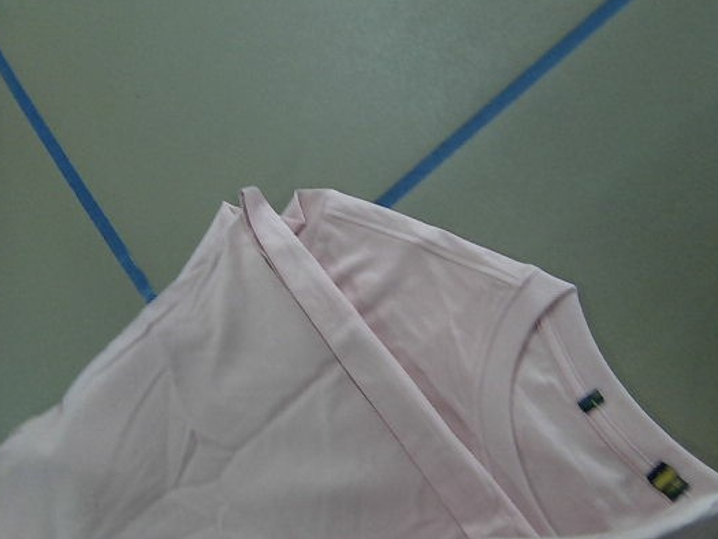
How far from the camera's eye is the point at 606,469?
314 mm

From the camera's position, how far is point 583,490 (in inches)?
12.41

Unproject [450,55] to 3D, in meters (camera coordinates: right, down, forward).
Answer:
(0.056, -0.131, 0.392)

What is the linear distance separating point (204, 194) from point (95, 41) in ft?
0.543

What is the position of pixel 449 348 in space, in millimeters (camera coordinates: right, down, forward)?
(50, 44, 350)

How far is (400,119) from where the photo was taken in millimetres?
392

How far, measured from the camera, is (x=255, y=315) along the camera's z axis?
0.389 metres

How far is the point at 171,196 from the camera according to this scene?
42.7cm

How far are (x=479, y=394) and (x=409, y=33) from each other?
8.99 inches

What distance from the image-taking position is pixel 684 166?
0.338m

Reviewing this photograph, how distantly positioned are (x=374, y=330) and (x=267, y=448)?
3.66 inches

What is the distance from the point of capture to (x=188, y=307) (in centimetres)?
40.3

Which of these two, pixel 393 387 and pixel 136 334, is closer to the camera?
pixel 393 387

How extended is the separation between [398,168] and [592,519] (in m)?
0.219

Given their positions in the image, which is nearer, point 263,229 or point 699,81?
point 699,81

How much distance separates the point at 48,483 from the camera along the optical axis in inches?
15.83

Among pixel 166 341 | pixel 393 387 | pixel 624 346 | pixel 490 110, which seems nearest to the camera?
pixel 624 346

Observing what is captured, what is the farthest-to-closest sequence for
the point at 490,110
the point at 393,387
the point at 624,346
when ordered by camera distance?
1. the point at 490,110
2. the point at 393,387
3. the point at 624,346

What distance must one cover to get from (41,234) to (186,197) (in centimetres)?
11.7

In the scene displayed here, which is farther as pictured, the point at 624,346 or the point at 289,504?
the point at 289,504

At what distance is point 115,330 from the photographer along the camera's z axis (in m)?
0.416

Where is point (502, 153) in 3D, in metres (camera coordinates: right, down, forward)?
(0.083, -0.067, 0.368)

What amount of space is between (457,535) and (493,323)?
0.113 meters
